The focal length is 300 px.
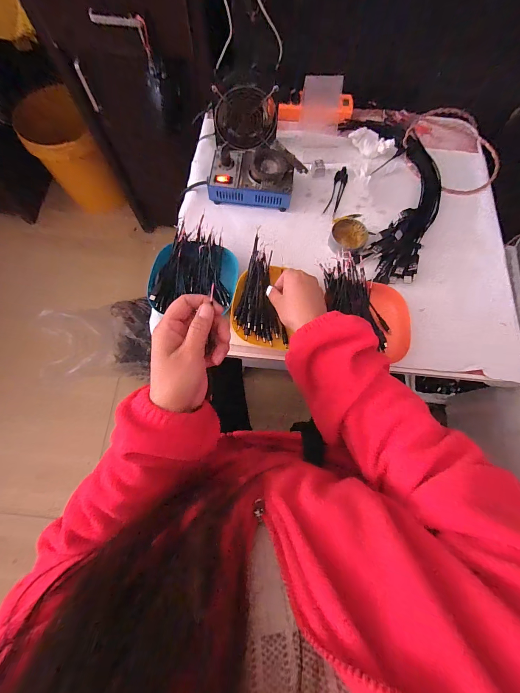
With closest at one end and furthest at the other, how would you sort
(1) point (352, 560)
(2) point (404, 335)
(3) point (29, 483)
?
(1) point (352, 560), (2) point (404, 335), (3) point (29, 483)

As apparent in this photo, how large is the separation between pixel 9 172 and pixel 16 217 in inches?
6.38

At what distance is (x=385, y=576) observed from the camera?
0.194m

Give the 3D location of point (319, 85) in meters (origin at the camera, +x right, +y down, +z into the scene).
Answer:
(0.110, -0.486, 0.555)

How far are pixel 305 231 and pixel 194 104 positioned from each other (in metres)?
0.411

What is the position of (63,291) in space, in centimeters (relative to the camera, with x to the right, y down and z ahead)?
(-84.6, -23.8, 128.1)

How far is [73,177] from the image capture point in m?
1.131

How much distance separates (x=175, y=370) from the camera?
0.286m

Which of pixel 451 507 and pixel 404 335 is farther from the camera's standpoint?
pixel 404 335

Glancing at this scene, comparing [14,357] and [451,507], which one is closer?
[451,507]

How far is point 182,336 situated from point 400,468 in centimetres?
26.0

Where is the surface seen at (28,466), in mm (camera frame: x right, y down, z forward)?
(-1182, 611, 1518)

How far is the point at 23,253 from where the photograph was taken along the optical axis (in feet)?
3.914

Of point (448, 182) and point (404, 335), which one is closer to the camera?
point (404, 335)

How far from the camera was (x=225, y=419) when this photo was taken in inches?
23.01

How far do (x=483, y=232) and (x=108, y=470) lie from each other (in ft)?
2.269

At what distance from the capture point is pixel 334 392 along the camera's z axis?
0.356 metres

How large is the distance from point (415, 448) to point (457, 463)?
38 millimetres

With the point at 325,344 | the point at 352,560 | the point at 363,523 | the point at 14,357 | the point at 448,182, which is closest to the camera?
the point at 352,560

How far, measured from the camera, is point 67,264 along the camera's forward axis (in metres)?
1.282

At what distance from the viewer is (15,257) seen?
118.2cm

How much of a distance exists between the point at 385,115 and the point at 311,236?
359mm

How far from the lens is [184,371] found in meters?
0.288
